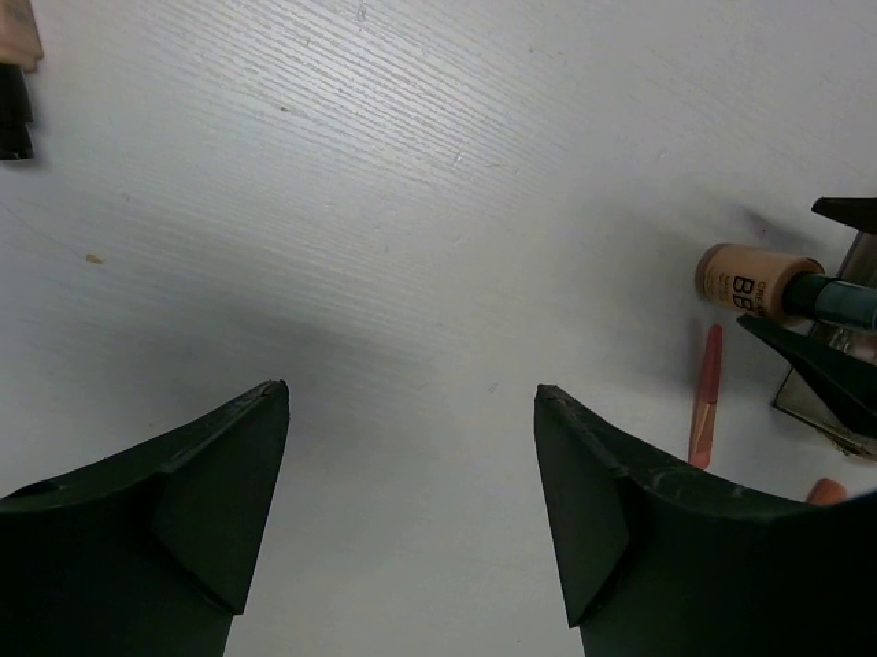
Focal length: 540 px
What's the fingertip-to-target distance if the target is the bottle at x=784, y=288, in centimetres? 22.0cm
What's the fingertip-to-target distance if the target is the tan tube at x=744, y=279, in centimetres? 22.1cm
